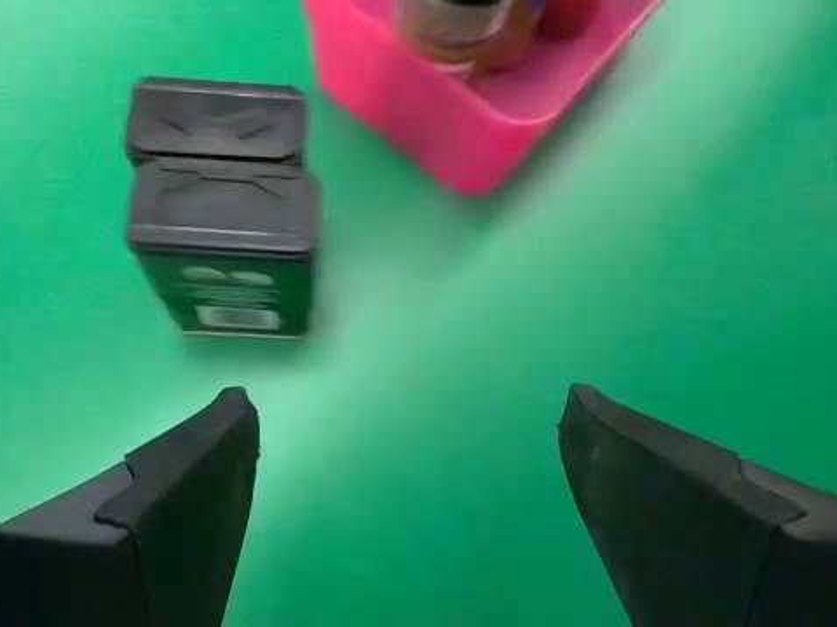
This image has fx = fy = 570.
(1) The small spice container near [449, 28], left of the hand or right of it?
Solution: right
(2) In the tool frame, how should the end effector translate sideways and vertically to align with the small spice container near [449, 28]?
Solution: right: 1 in, up: 3 in
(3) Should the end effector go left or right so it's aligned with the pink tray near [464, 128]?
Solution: right
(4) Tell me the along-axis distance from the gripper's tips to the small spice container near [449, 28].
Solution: ~6 in
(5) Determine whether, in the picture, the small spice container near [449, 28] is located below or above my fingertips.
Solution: above
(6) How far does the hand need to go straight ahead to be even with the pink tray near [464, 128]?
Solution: ~6 in
